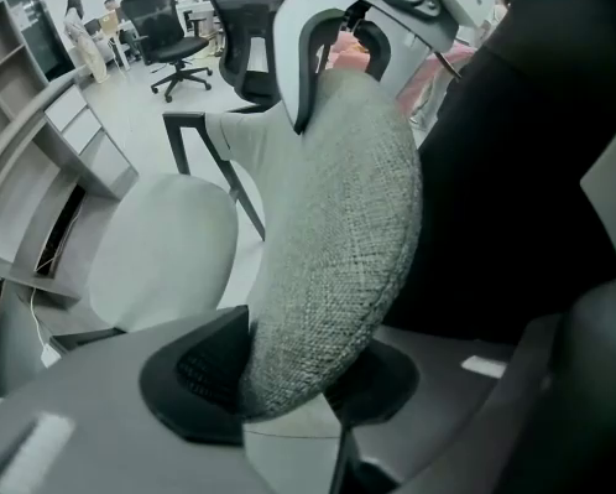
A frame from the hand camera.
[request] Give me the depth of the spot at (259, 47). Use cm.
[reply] 53.4 centimetres
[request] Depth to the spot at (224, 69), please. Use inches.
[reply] 25.8 inches
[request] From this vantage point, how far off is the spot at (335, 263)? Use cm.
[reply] 6.9 centimetres
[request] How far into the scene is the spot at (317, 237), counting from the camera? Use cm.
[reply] 7.9 centimetres
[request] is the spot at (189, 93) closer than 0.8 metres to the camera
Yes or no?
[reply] No
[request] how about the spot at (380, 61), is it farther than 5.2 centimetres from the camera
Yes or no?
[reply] Yes
